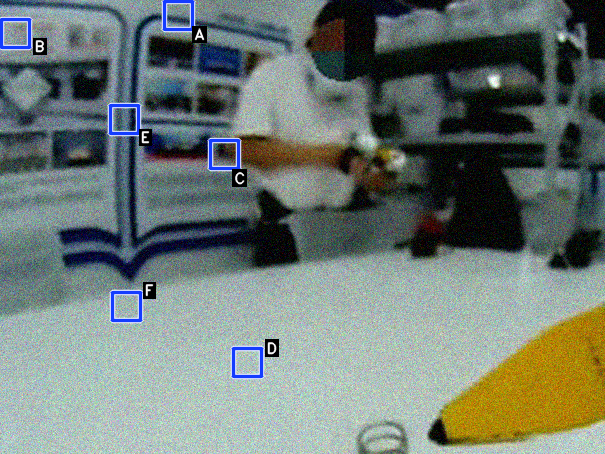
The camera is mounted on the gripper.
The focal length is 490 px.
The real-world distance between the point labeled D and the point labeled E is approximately 191cm.
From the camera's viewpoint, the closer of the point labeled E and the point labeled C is the point labeled E.
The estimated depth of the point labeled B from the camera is 177cm.
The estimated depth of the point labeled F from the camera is 91cm.
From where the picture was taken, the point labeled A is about 232cm away.
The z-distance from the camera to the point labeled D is 57cm.
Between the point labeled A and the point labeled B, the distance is 84cm.
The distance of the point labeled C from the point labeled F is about 176cm.
